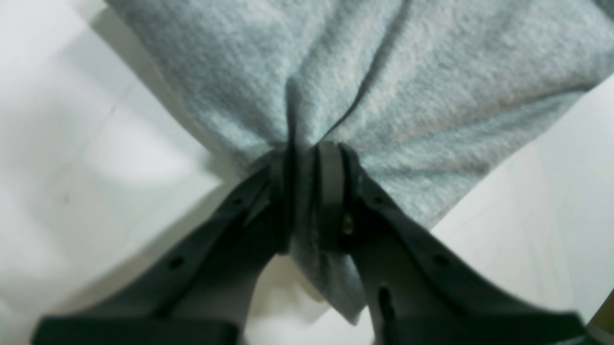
Operator: Find the depth of the spot at pixel <46, 132>. Tell me briefly.
Robot: The spot at pixel <46, 132> sits about 4.0 inches away.
Operator: Find the distance between the spot at pixel <27, 73> and the camera. Tell me briefly.
Robot: That's 3.9 inches.
Operator: Could you work out the distance between the spot at pixel <78, 147> and the spot at pixel <379, 68>? Tell me briefly.
Robot: The distance is about 5.1 inches.
Operator: i need the depth for the spot at pixel <379, 68>
Tell me briefly.
Robot: About 4.5 inches.
